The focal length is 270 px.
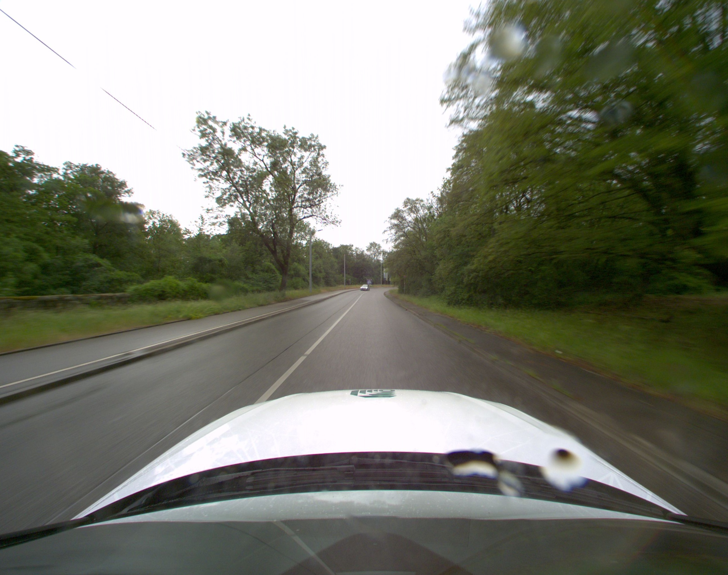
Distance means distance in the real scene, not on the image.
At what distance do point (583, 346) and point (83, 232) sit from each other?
4658 centimetres

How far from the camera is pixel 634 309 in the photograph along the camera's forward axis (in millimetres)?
11808

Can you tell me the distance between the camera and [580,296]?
48.4ft

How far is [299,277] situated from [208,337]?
3696 centimetres

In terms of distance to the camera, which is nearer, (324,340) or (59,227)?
(324,340)

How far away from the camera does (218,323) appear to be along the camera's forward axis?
35.5 ft

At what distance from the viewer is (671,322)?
10.0 m

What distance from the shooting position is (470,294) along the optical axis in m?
17.3

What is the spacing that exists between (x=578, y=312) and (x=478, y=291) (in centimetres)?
513

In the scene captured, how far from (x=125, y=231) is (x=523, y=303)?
44.9 m

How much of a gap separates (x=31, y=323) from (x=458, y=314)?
14.9 m

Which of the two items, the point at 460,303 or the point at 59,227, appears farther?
the point at 59,227

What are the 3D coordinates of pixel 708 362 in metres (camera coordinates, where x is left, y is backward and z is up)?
(-6.10, -4.89, -1.35)

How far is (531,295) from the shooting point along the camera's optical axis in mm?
16103

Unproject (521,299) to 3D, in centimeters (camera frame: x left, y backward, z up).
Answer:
(-984, -1764, -88)

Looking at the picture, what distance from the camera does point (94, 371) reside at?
16.5 feet

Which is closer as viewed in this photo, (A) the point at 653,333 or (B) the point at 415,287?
(A) the point at 653,333

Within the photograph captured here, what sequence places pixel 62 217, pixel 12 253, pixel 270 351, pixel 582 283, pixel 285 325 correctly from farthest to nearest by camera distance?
pixel 62 217, pixel 12 253, pixel 582 283, pixel 285 325, pixel 270 351

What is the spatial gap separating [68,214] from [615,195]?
4755cm

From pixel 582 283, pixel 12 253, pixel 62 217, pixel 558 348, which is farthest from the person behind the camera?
pixel 62 217

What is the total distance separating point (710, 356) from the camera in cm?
547

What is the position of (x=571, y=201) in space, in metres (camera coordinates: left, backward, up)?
(-4.98, -6.69, 2.04)

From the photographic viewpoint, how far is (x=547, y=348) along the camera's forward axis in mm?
5706
